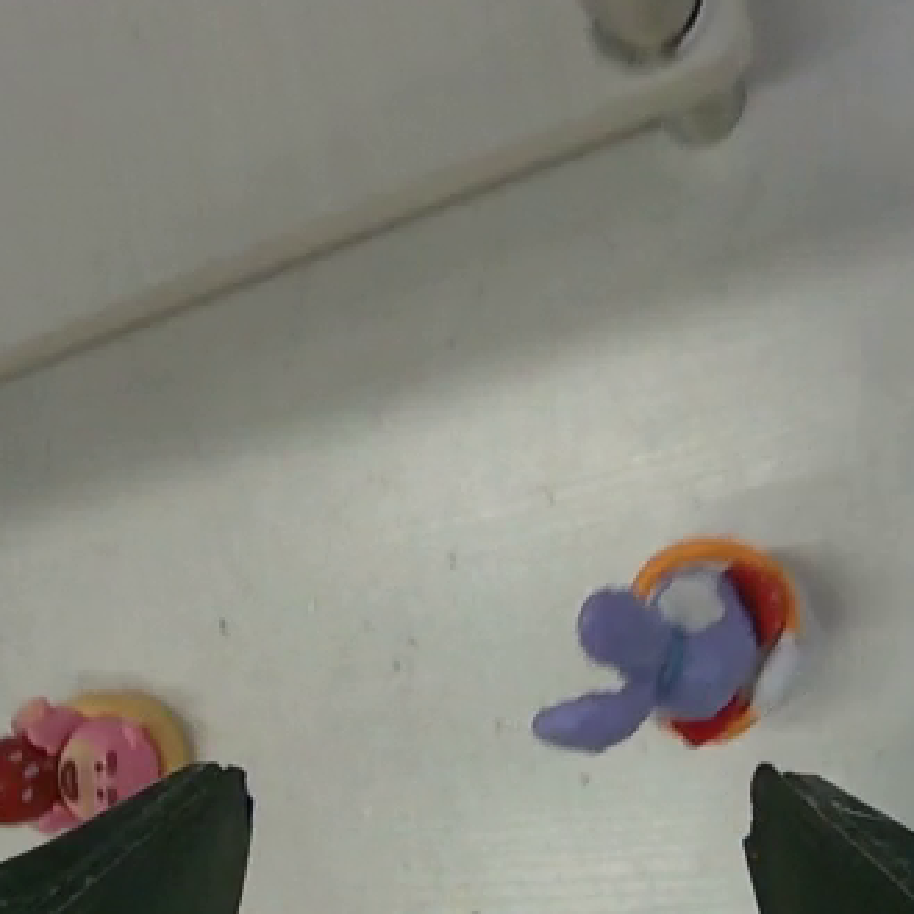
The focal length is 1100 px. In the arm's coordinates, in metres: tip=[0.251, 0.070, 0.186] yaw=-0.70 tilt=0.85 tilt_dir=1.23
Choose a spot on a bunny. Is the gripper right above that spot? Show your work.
Bunny: at (682, 645)
Spot straight below the gripper: (640, 633)
Offset right in the picture: about 0.005 m
Offset up in the picture: about -0.005 m
Picture right, in the arm's axes = (cos(yaw), sin(yaw)) = (cos(-0.70), sin(-0.70)) = (0.765, -0.644)
Picture up, in the arm's axes = (-sin(yaw), cos(yaw)) = (0.644, 0.765)
Move = offset right * picture right + offset up * picture up = 0.005 * (0.765, -0.644) + (-0.005) * (0.644, 0.765) = (0.001, -0.007) m
Goal = tip + move = (0.251, 0.070) + (0.001, -0.007) = (0.252, 0.063) m
Distance to move = sqrt(0.001^2 + (-0.007)^2) = 0.007 m
Lined up (within 0.02 m)? 0.007 < 0.02, so yes
